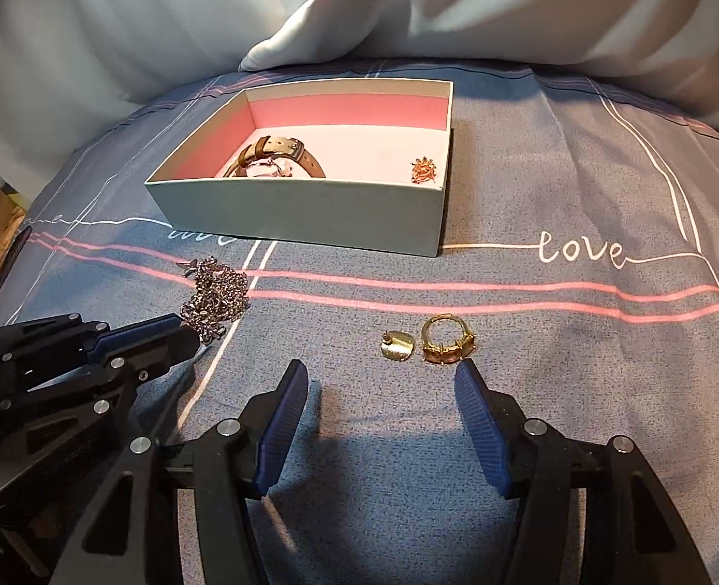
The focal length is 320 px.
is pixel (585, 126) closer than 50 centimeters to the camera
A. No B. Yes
B. Yes
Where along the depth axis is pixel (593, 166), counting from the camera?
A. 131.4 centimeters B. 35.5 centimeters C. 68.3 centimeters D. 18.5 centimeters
D. 18.5 centimeters
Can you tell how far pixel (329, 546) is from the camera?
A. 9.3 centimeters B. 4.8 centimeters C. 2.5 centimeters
A. 9.3 centimeters
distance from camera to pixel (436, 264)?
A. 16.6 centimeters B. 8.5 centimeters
A. 16.6 centimeters
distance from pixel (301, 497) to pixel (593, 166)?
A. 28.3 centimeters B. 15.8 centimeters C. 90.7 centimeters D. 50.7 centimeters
A. 28.3 centimeters
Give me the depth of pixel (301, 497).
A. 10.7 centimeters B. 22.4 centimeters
A. 10.7 centimeters
